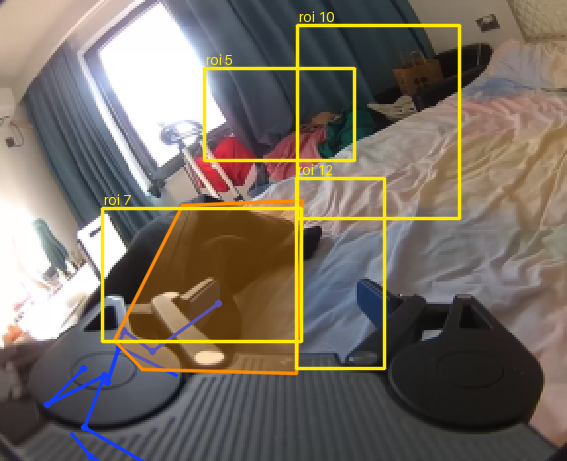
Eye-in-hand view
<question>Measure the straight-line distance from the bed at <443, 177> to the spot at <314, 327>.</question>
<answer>326 millimeters</answer>
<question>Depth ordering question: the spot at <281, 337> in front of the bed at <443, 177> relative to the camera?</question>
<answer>yes</answer>
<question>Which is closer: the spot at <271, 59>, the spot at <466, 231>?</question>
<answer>the spot at <466, 231></answer>
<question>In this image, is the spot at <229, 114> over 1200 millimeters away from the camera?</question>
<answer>yes</answer>
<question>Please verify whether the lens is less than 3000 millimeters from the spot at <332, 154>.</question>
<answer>yes</answer>
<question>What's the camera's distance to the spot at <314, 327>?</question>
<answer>268 millimeters</answer>
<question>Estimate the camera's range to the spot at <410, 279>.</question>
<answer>249 millimeters</answer>
